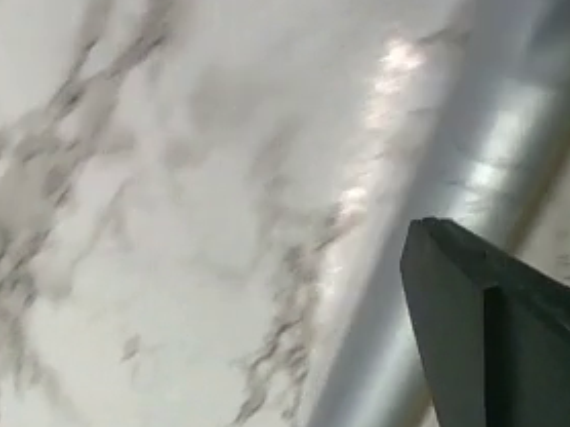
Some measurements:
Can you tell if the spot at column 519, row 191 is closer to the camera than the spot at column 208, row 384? yes
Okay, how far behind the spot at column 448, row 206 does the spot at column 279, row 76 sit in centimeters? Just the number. 3.8
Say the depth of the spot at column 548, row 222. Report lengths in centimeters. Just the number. 23.7
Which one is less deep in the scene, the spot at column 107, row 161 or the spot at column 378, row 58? spot at column 378, row 58
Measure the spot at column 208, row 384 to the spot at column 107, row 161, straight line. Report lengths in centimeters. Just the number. 9.4
